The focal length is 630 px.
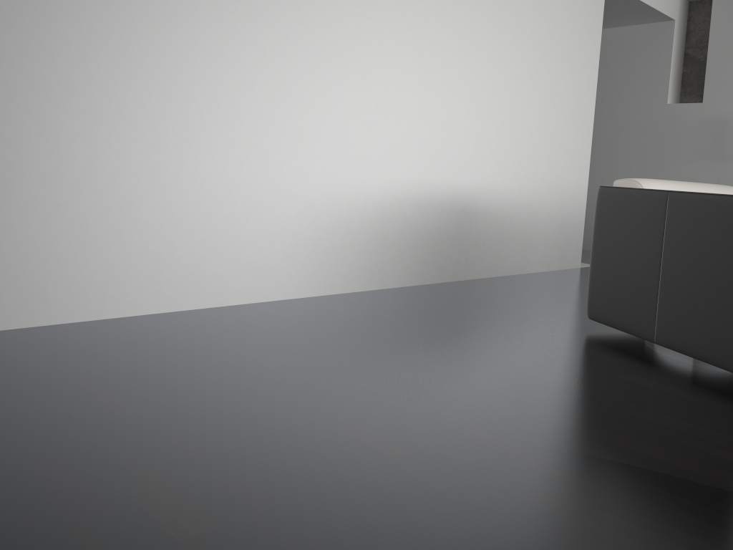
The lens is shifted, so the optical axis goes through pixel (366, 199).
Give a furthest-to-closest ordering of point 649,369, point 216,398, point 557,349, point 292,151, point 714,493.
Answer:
point 292,151 > point 557,349 > point 649,369 > point 216,398 > point 714,493

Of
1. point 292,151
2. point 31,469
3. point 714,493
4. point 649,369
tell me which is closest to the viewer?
point 31,469

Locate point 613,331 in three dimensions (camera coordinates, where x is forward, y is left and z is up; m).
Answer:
(2.89, -1.13, -0.60)

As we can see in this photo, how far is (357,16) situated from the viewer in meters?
3.20

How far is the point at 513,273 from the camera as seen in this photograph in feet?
14.4

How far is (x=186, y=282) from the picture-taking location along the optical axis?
2.67 metres

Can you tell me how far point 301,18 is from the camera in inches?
117

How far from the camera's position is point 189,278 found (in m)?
2.68

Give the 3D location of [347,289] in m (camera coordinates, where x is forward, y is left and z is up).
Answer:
(3.32, 0.10, -0.48)

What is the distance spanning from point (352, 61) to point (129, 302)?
158 centimetres

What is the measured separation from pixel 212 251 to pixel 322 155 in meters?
0.74

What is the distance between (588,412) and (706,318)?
0.76 m

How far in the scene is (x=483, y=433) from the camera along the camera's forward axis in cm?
162

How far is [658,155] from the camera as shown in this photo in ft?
19.6

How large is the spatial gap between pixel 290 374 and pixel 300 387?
109 millimetres

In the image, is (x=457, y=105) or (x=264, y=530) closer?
(x=264, y=530)

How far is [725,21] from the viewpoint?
560cm

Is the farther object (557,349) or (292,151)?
(292,151)

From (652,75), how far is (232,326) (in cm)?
512

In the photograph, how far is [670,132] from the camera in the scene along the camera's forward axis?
5.92m

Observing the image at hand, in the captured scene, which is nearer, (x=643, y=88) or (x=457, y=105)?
(x=457, y=105)

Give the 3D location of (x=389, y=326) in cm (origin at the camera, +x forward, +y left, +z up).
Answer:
(266, -10, -54)

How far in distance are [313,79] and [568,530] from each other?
90.5 inches
